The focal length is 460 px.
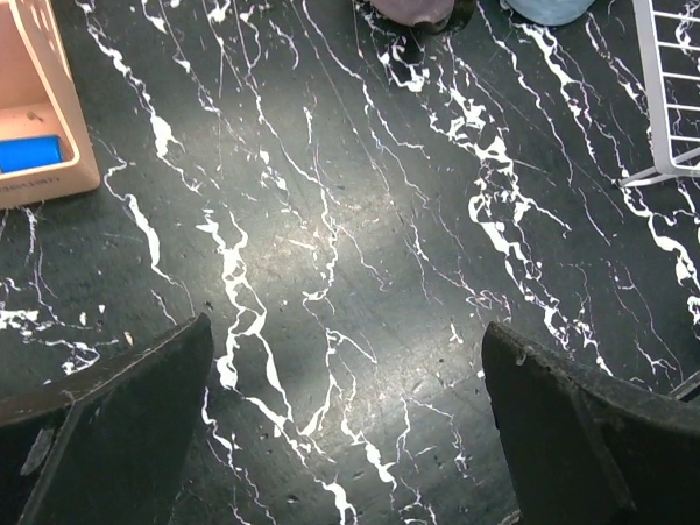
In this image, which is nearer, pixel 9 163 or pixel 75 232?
pixel 9 163

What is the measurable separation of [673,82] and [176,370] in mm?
498

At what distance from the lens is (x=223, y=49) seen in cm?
32.2

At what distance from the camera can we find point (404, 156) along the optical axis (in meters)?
0.343

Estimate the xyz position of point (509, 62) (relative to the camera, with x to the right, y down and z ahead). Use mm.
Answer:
(133, -166, 380)

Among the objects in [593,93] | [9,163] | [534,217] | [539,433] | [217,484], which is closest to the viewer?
[539,433]

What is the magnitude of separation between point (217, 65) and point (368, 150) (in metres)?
0.121

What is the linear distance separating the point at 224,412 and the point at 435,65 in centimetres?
29.9

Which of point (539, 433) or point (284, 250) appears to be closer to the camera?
point (539, 433)

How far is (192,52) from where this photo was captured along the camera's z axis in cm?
31.7

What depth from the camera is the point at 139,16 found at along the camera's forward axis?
0.312 m

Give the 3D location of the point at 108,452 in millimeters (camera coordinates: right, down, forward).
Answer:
(-46, 37, 86)

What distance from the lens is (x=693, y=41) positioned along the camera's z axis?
1.426 ft

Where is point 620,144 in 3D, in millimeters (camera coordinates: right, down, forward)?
(234, -102, 394)

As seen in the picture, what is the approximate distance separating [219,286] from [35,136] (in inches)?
5.28

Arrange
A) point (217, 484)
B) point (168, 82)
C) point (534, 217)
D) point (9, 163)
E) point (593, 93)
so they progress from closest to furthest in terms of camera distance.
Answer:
1. point (9, 163)
2. point (217, 484)
3. point (168, 82)
4. point (534, 217)
5. point (593, 93)

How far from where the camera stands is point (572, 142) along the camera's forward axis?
0.382 m

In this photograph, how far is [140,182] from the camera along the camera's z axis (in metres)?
0.295

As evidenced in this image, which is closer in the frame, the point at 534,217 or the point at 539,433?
the point at 539,433

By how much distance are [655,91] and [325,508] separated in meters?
0.386

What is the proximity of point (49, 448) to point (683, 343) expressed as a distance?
45.0 cm

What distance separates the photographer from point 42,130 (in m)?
0.283

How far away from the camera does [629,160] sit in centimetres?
39.4
